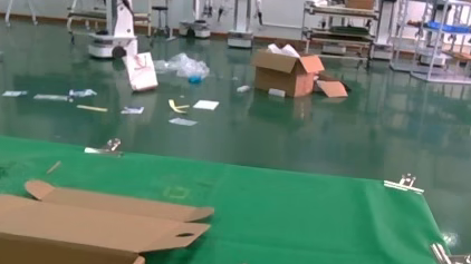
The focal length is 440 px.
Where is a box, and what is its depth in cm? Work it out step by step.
Pixel: (282, 72)
Endpoints: (256, 71), (313, 77)
Apparent span = sqrt((313 - 256)^2 + (77 - 71)^2) = 57 px
Physical span: about 62.0 cm
Depth = focal length * physical span / apparent span = 440 * 62.0 / 57 = 478.6 cm
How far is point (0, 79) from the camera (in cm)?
430.8
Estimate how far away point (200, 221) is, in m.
0.667
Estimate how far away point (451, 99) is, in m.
5.074
